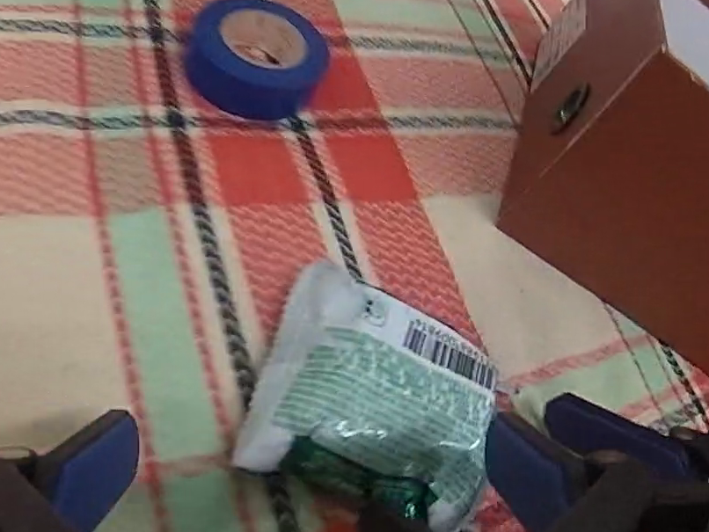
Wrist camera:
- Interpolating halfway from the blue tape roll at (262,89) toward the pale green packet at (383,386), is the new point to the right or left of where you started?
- right
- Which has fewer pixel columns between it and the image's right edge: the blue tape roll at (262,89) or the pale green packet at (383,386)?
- the pale green packet
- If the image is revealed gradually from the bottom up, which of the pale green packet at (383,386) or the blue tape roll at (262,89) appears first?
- the pale green packet
